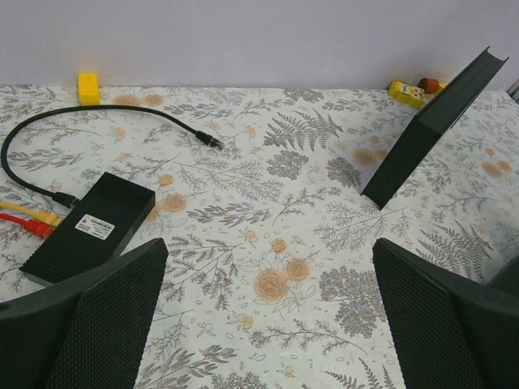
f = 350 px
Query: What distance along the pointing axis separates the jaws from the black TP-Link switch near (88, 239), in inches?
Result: Around 4.7 in forward.
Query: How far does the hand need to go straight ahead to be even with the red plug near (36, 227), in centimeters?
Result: 13.1 cm or so.
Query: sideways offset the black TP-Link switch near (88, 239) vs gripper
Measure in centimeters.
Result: It comes to 19.5 cm to the left.
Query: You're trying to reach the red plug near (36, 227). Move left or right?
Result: left
